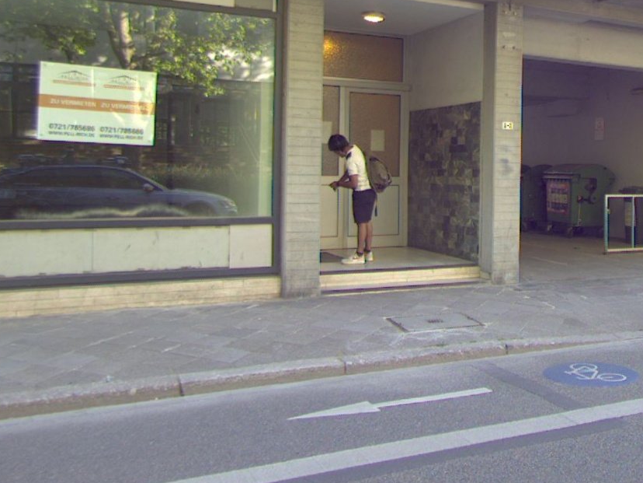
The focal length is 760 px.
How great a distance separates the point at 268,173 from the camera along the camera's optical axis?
8.50m

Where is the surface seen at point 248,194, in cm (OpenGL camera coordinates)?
(-81, 53, -931)

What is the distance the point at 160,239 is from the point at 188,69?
6317 mm

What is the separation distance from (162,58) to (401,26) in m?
3.98

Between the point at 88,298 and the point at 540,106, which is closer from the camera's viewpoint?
the point at 88,298

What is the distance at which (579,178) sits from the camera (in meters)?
14.5

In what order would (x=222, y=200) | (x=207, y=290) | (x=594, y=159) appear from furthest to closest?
(x=594, y=159), (x=222, y=200), (x=207, y=290)

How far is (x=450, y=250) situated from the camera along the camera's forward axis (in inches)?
397

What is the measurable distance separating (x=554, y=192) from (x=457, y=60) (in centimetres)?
611

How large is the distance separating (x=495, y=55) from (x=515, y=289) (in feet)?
9.04

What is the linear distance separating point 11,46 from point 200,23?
7228mm

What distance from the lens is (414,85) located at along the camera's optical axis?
1119 centimetres

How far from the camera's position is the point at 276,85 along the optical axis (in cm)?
834

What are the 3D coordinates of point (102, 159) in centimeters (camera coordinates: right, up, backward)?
(-549, 208, -2143)

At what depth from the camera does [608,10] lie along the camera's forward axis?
9485 mm

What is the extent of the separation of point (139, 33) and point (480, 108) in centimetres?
445

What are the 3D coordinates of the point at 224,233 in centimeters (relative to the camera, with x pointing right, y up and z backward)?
(-96, 10, -840)

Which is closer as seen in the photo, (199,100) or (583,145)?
(199,100)

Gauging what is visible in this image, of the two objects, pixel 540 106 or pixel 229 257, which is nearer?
pixel 229 257

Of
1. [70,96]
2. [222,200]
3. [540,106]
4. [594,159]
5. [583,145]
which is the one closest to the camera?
[70,96]

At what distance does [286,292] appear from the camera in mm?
8537

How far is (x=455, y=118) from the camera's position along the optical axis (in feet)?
32.4

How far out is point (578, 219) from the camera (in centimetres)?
1470
